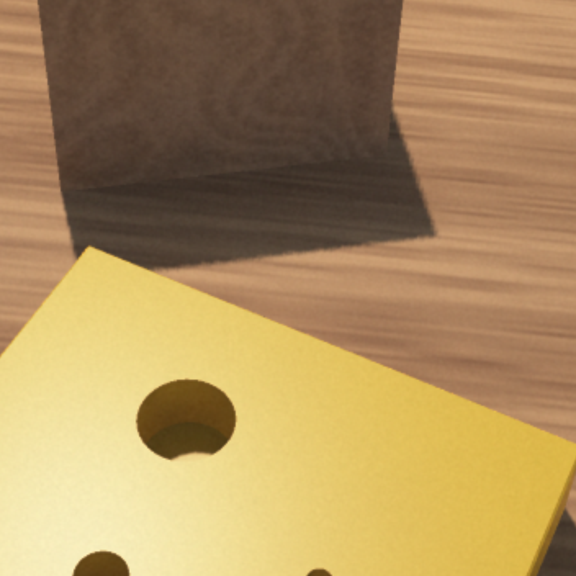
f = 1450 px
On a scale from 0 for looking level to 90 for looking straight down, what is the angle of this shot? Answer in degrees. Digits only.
50
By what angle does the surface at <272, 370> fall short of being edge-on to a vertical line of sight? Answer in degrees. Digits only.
90
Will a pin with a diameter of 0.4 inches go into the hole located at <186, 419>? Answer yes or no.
Yes
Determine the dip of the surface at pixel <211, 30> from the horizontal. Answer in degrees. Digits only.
90
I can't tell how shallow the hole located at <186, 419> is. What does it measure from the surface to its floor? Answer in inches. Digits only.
0.5
